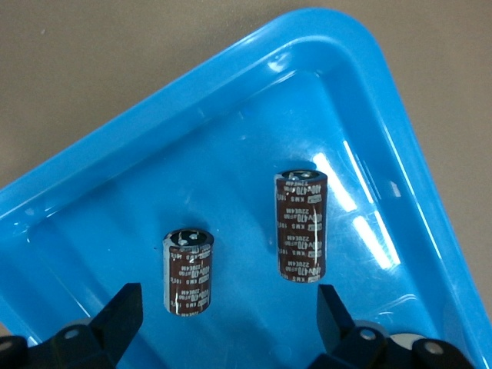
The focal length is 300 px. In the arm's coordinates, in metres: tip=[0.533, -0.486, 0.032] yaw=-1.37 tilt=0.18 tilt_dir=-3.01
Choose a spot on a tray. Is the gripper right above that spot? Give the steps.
Tray: pixel (301, 95)
Going straight down, the gripper lands at: (233, 264)
Gap right in the image ≈ 0.043 m
Gap up in the image ≈ 0.109 m
Image right, in the arm's axes = (cos(yaw), sin(yaw)) = (cos(-1.37), sin(-1.37)) = (0.199, -0.980)
Image up, in the arm's axes = (-sin(yaw), cos(yaw)) = (0.980, 0.199)
Move = gap right · image right + gap up · image up = 0.043 · (0.199, -0.980) + 0.109 · (0.980, 0.199) = (0.115, -0.020) m
Goal = tip + move = (0.533, -0.486) + (0.115, -0.020) = (0.648, -0.506) m
Distance to move = √(0.115² + (-0.020)²) = 0.117 m
Lined up (within 0.02 m)? 0.117 ≥ 0.02, so no
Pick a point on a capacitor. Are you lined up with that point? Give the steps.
Capacitor: pixel (301, 188)
Going straight down, the gripper lands at: (233, 264)
Gap right in the image ≈ 0.039 m
Gap up in the image ≈ 0.061 m
Image right, in the arm's axes = (cos(yaw), sin(yaw)) = (cos(-1.37), sin(-1.37)) = (0.199, -0.980)
Image up, in the arm's axes = (-sin(yaw), cos(yaw)) = (0.980, 0.199)
Move = gap right · image right + gap up · image up = 0.039 · (0.199, -0.980) + 0.061 · (0.980, 0.199) = (0.068, -0.026) m
Goal = tip + move = (0.533, -0.486) + (0.068, -0.026) = (0.601, -0.512) m
Distance to move = √(0.068² + (-0.026)²) = 0.073 m
Lined up (within 0.02 m)? 0.073 ≥ 0.02, so no
